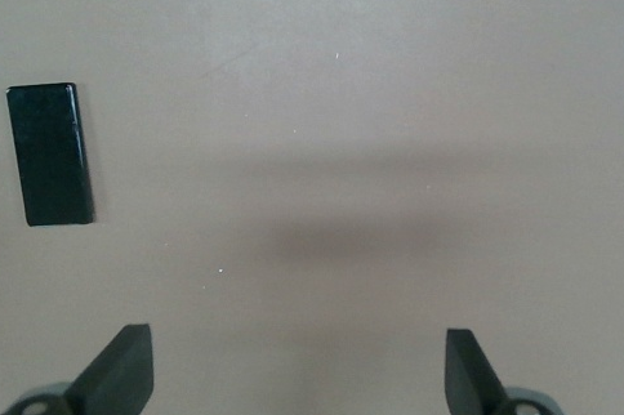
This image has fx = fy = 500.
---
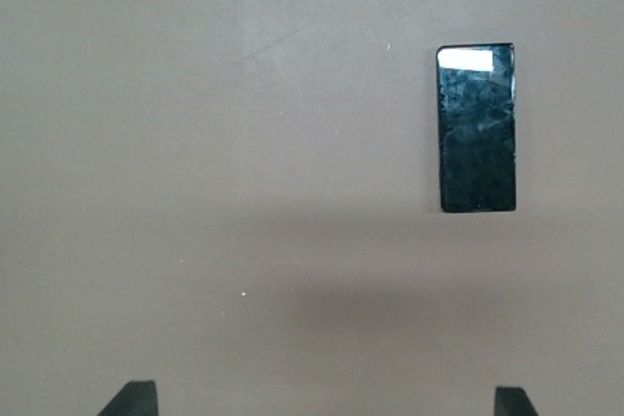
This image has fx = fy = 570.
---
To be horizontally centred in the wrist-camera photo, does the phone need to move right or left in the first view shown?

right

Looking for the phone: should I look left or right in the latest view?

right

